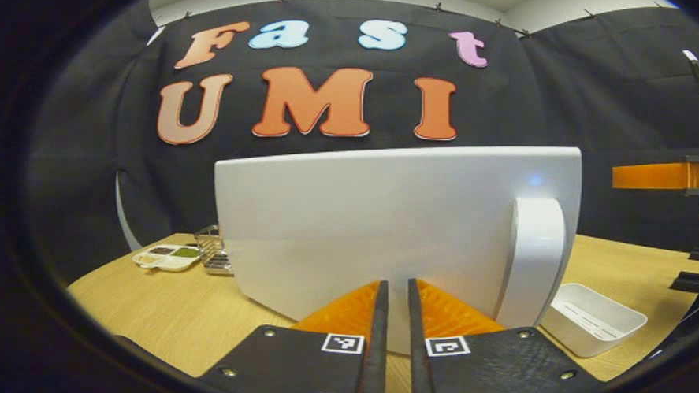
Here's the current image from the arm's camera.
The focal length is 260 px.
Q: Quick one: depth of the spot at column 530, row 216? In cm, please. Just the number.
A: 10.1
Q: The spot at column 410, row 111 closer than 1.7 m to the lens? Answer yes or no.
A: Yes
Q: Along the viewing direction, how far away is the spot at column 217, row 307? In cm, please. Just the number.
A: 31.9
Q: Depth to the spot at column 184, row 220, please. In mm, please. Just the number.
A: 838
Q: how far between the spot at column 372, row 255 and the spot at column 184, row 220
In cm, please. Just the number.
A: 96.0
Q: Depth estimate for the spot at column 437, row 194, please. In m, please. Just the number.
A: 0.133
